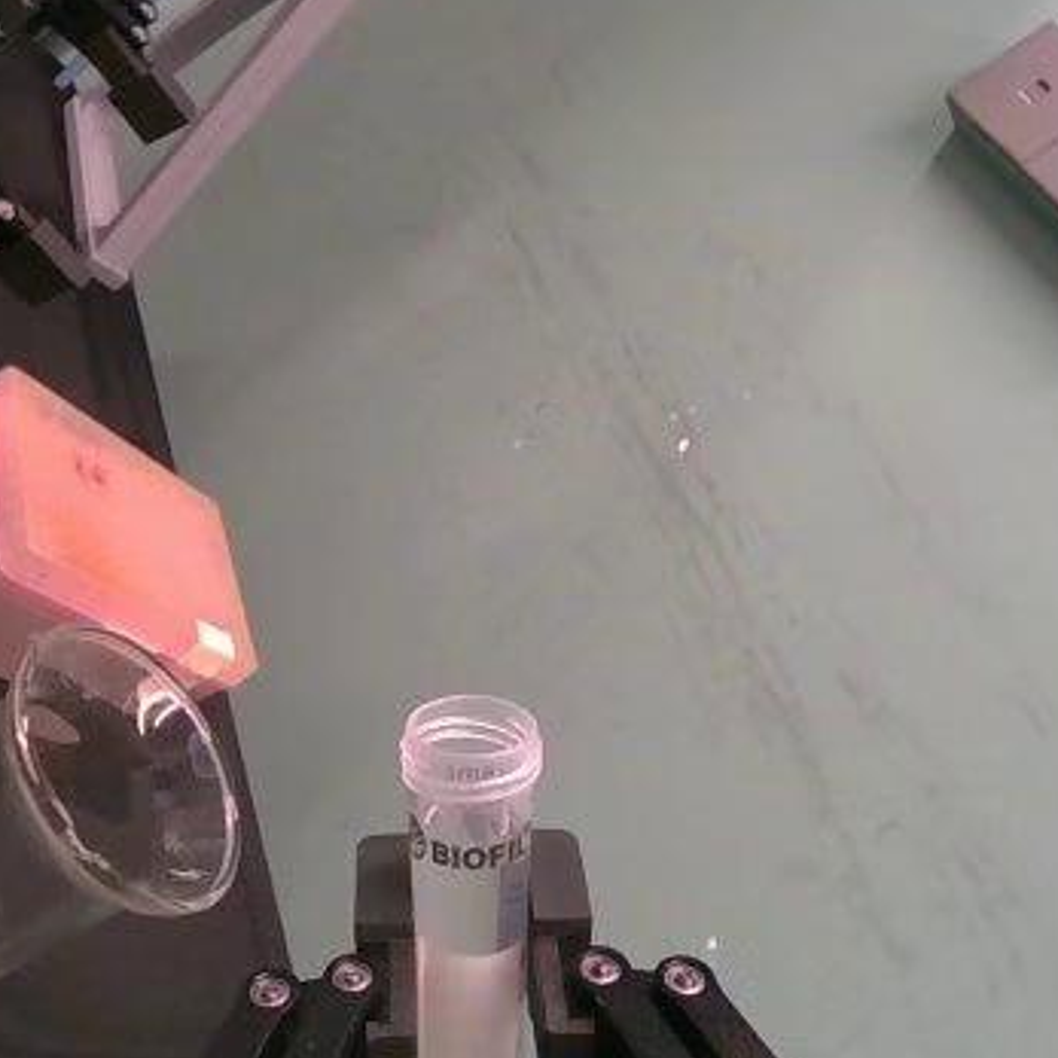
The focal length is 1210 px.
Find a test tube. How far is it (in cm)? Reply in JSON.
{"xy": [468, 1010], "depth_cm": 14.7}
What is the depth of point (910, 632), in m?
0.731
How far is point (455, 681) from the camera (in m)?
0.872
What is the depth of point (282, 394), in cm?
108.0
